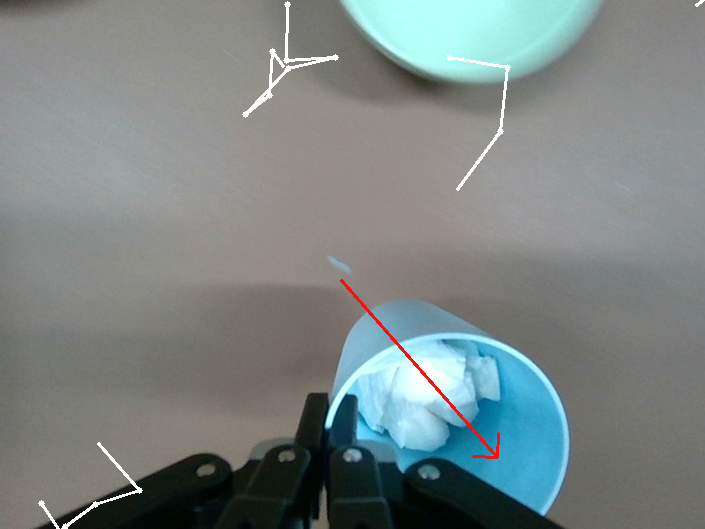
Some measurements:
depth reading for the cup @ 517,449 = 15.4 cm
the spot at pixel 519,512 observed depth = 9.7 cm
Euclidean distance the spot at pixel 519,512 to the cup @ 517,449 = 6.1 cm
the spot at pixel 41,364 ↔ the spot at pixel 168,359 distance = 7.3 cm
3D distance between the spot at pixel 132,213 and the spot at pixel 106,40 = 9.5 cm
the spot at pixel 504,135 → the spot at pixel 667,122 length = 10.3 cm
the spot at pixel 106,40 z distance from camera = 25.3 cm
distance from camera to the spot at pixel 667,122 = 27.5 cm
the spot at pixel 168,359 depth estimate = 27.4 cm
